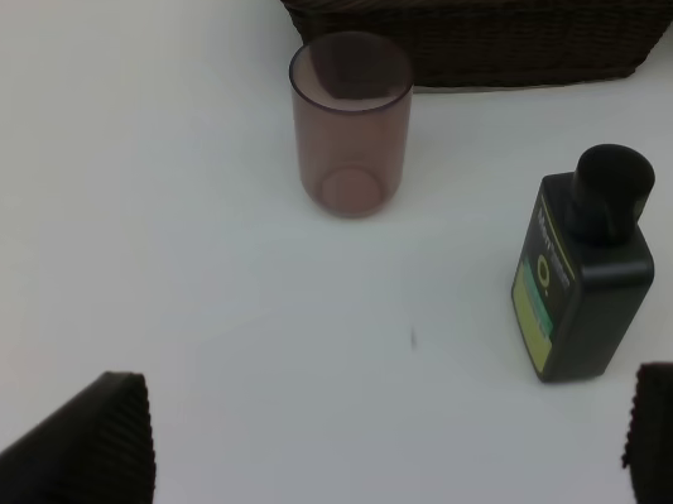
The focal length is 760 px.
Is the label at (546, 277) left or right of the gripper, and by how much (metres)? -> 0.084 m to the right
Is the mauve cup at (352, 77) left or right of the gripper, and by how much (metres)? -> 0.010 m to the left
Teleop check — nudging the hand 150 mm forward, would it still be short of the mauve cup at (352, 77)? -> Yes
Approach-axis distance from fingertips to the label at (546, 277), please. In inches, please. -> About 8.9 in
